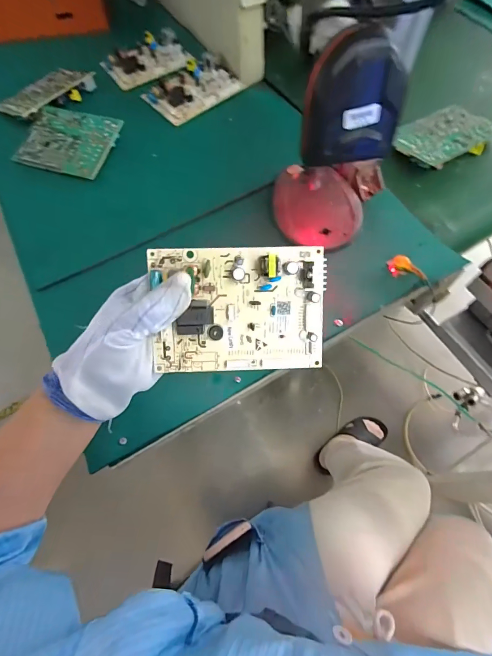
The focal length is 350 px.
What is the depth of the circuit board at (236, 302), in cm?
27.3
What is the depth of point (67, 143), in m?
0.483
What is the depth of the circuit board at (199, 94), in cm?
55.1
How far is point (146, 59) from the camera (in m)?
0.582
